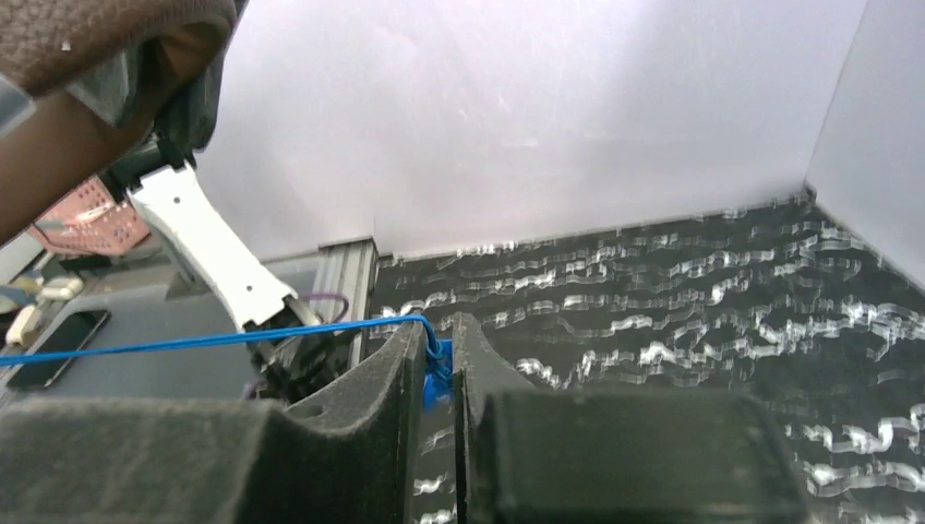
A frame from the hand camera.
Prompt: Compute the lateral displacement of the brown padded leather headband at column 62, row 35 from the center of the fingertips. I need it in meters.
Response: left: 0.077 meters

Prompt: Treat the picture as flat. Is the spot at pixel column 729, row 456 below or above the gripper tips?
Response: below

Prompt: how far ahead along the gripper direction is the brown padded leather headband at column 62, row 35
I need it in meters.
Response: approximately 0.020 meters

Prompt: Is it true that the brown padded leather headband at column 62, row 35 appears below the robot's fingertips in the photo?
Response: no

